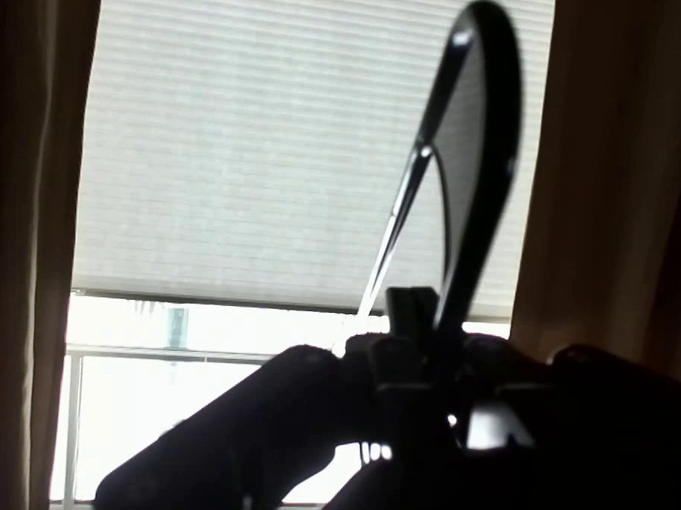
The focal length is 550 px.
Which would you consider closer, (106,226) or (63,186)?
(63,186)

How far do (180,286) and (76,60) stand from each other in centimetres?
43.8

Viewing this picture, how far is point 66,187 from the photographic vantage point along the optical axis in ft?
2.826

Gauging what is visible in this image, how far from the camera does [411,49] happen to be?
1057 millimetres

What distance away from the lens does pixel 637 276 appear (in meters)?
0.988

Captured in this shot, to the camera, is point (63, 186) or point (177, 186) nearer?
point (63, 186)

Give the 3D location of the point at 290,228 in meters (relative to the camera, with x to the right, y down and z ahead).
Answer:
(-0.099, -0.052, 1.074)

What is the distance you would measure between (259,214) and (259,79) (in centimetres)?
25.0

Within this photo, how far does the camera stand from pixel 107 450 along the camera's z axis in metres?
1.179

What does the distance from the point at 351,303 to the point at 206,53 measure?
550mm

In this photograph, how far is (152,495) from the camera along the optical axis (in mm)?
80

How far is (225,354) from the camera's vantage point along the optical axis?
1.154 m

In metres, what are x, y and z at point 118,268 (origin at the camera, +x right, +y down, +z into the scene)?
(-0.424, 0.025, 1.026)

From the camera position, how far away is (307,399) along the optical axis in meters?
0.108

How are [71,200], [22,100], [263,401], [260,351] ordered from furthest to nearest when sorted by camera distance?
[260,351] → [71,200] → [22,100] → [263,401]

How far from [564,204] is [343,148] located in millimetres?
412

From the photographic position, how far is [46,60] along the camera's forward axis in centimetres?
77.8

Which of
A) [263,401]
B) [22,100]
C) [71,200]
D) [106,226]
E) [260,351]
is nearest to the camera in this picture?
[263,401]

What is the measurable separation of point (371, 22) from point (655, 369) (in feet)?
2.717

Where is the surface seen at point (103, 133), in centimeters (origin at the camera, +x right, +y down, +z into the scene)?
(-42.3, -21.6, 96.3)

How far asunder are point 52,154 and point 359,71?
55.7cm

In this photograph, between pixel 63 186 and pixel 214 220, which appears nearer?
pixel 63 186

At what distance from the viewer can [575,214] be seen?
39.95 inches
